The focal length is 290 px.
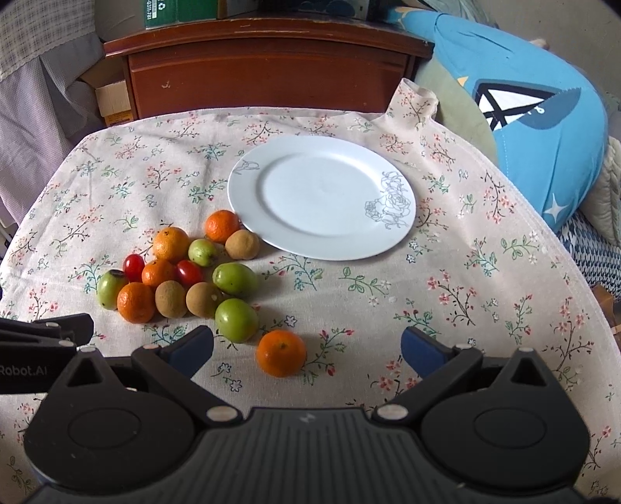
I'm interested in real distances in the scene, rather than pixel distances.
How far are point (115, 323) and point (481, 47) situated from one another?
466 mm

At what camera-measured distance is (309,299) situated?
23.0 centimetres

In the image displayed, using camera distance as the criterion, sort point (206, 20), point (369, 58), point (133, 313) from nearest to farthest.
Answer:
point (133, 313) < point (206, 20) < point (369, 58)

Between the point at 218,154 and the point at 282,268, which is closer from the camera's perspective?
the point at 282,268

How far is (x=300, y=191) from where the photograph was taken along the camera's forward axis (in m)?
0.309

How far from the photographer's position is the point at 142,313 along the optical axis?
18.8cm

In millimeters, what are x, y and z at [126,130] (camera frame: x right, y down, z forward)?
(-302, -203, 376)

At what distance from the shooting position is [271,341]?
0.181 metres

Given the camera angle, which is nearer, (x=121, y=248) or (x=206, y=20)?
(x=121, y=248)

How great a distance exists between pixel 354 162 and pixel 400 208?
0.094m

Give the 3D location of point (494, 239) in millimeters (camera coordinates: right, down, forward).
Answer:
(189, -14, 253)

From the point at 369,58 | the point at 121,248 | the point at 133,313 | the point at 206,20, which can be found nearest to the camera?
the point at 133,313

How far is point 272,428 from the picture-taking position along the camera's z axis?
0.051 m

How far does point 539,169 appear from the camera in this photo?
190 mm

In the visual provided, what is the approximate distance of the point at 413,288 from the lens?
9.67 inches

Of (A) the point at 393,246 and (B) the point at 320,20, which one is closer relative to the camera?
(A) the point at 393,246

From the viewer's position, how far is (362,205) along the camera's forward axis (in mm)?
307

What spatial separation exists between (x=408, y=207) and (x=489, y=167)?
0.101m

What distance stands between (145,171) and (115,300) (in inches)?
7.97

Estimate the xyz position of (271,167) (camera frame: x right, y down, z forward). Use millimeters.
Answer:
(-46, -100, 329)

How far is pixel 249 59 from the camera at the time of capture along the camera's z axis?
13.49 inches

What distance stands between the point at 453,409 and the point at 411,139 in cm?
43.2

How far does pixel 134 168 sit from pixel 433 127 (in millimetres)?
387
